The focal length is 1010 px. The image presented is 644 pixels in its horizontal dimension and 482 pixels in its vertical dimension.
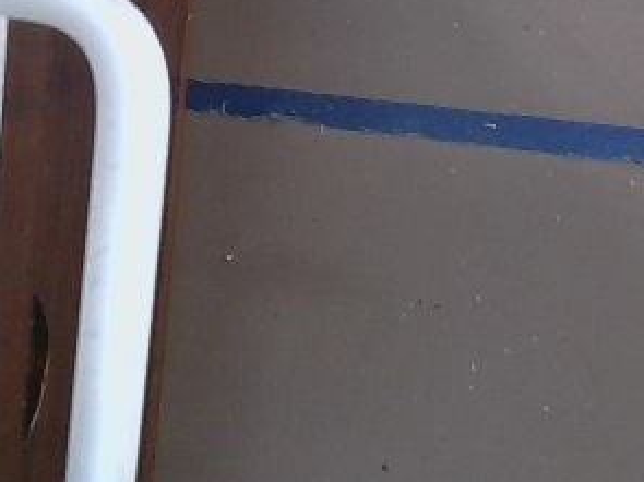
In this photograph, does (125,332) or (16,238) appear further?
(16,238)

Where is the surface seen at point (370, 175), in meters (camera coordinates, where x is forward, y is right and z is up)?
(0.297, 0.014, 0.019)

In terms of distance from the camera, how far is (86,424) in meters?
0.14

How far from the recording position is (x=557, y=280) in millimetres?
293

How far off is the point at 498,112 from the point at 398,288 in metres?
0.06

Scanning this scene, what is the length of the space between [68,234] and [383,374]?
12.9cm

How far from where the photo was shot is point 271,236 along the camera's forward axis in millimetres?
304

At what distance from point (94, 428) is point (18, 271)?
0.178 ft

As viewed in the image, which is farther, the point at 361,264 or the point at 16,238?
the point at 361,264

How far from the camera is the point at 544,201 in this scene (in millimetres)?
290

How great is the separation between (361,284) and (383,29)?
0.07 m

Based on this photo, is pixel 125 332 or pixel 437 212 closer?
pixel 125 332

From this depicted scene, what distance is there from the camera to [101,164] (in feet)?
0.46

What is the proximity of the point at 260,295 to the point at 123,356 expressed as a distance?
0.543 ft

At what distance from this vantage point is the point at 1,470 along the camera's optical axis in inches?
7.55

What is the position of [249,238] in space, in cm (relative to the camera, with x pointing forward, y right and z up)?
(30.6, -2.2, 0.1)

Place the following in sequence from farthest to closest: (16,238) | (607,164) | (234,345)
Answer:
(234,345)
(607,164)
(16,238)

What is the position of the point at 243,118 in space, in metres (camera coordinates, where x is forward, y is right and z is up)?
(0.300, -0.023, 0.036)

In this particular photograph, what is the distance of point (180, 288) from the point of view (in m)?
0.31

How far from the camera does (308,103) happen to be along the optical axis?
296 millimetres

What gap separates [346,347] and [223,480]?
59 mm

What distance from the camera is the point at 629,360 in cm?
29.4

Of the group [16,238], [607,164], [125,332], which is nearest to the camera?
[125,332]
